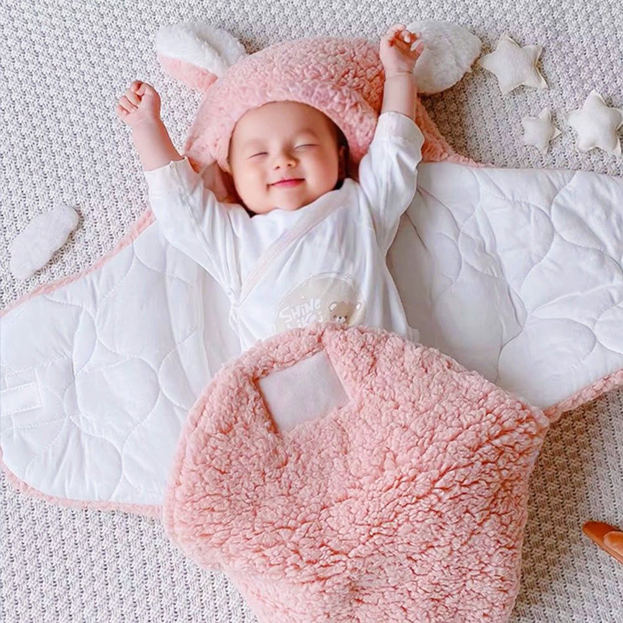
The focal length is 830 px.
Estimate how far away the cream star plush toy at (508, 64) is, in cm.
124.4
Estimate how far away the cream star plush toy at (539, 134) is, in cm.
123.2
